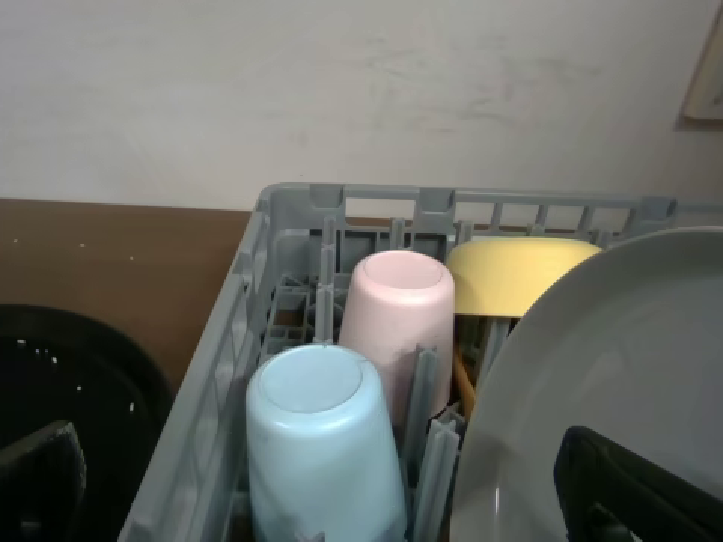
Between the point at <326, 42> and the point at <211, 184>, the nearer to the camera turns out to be the point at <326, 42>.
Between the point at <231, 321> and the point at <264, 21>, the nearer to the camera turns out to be the point at <231, 321>.
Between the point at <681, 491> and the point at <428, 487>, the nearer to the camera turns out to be the point at <681, 491>.
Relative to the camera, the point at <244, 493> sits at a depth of 0.253 metres.
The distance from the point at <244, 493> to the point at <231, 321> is 0.091 metres.
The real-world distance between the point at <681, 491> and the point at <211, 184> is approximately 0.605 metres.
